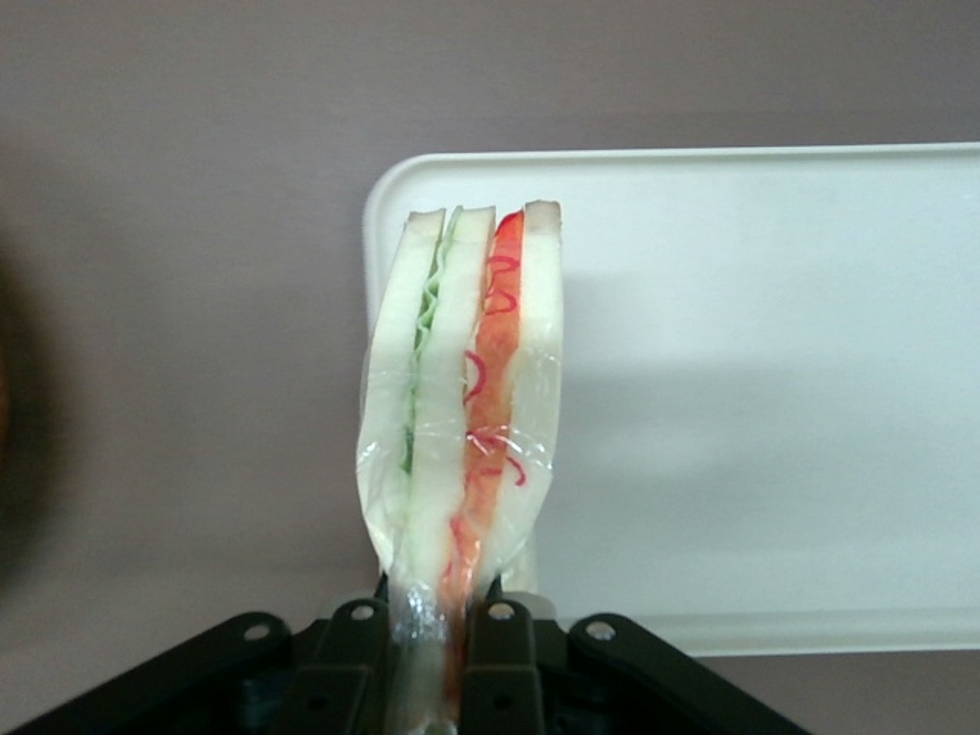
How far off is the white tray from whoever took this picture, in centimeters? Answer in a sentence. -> I'd estimate 31.5 centimetres.
